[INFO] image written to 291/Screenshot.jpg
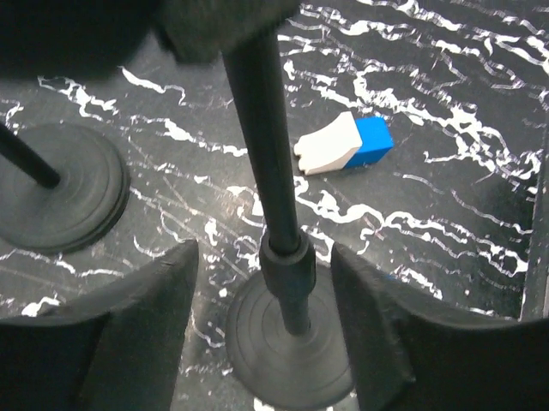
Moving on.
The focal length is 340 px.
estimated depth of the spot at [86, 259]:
27 cm
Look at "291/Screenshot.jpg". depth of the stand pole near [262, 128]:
7 cm
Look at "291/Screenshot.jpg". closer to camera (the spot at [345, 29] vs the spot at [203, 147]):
the spot at [203, 147]
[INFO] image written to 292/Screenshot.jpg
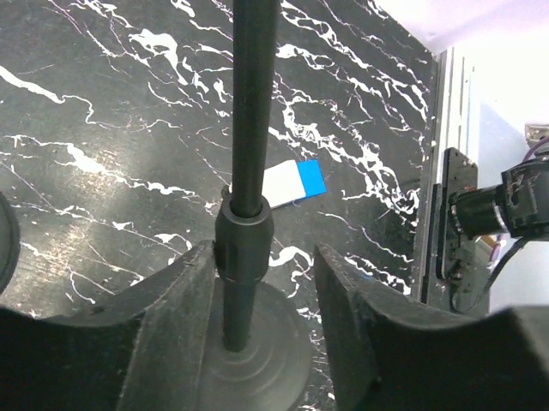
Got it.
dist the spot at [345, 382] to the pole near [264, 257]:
6 cm
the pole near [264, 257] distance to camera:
14 cm
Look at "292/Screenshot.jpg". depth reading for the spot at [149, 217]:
26 cm
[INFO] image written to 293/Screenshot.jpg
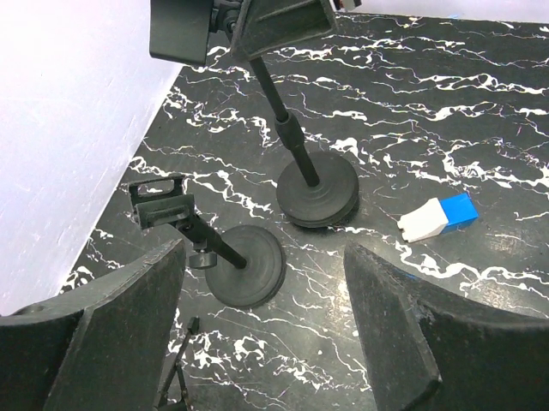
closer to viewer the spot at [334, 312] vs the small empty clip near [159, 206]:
the small empty clip near [159, 206]
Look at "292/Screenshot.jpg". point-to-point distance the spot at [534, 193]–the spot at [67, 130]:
45 cm
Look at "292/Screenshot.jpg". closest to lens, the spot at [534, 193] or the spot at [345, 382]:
the spot at [345, 382]
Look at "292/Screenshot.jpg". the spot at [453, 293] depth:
43 cm
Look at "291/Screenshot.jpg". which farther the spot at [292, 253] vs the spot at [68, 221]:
the spot at [68, 221]
